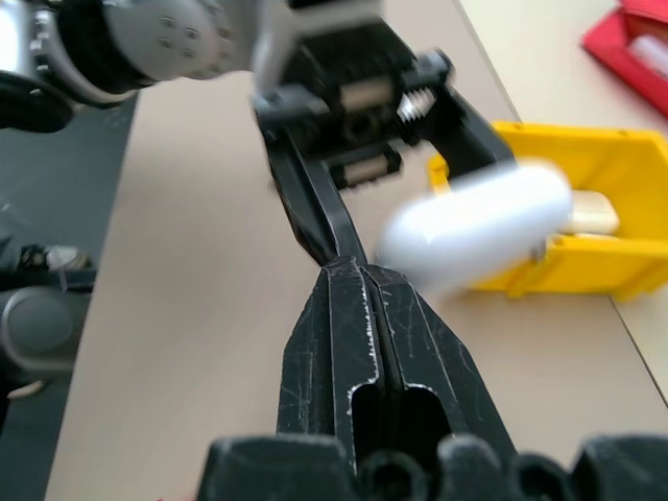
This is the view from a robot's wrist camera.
- distance camera to the point at (x=154, y=58): 22.5 centimetres
- the point at (x=471, y=211) camera depth: 11.1 centimetres
- the point at (x=414, y=236) distance to camera: 11.0 centimetres
- range to the point at (x=633, y=245): 24.2 centimetres
- the point at (x=408, y=337) camera distance: 6.5 centimetres
- depth to the point at (x=52, y=308): 39.8 centimetres
- the point at (x=120, y=292) distance from lens: 27.7 centimetres
- 3D distance between the point at (x=471, y=211) and the point at (x=52, y=308): 42.9 centimetres
